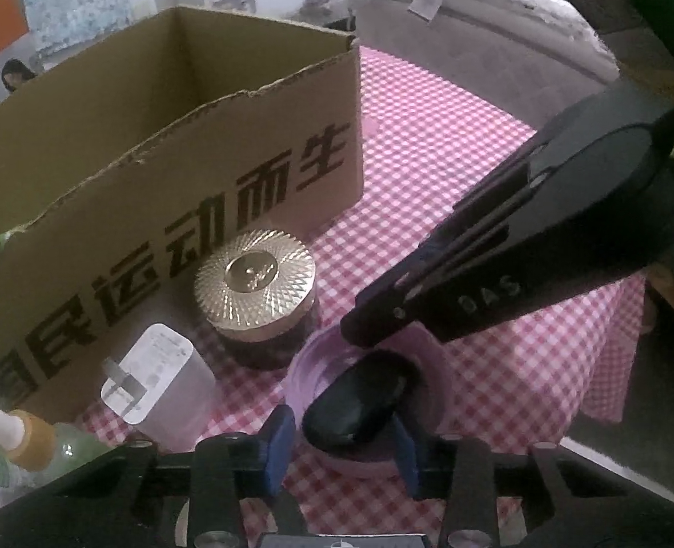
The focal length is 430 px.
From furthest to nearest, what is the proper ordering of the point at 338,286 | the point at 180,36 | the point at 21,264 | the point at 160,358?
1. the point at 180,36
2. the point at 338,286
3. the point at 160,358
4. the point at 21,264

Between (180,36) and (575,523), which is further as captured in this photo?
(180,36)

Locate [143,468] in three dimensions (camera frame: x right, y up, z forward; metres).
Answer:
(-0.044, -0.043, 0.083)

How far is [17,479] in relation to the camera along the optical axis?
131 mm

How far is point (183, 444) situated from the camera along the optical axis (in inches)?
7.10

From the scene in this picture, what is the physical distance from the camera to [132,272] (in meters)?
0.178

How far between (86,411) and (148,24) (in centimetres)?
29.9

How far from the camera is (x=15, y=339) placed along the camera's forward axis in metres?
0.143

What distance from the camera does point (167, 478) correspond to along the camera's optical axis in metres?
0.089

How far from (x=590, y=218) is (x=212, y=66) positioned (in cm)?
32.9

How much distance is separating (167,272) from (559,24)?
1.840 ft

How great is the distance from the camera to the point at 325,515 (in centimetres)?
16.2

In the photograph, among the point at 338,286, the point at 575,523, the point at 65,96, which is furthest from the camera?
the point at 65,96

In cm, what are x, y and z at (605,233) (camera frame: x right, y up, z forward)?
(5.5, 1.0, 7.5)

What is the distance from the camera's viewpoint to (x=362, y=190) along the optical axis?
0.907 ft

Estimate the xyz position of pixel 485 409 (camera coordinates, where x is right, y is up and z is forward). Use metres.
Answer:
(0.070, -0.063, 0.186)

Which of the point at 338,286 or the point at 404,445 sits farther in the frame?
the point at 338,286

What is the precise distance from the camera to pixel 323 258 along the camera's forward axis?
25.3 cm

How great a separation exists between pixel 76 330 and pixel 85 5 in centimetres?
179.5

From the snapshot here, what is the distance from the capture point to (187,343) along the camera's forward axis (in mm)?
169

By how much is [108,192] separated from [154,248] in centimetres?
4.0

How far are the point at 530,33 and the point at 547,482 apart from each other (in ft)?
2.014

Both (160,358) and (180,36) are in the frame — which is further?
(180,36)
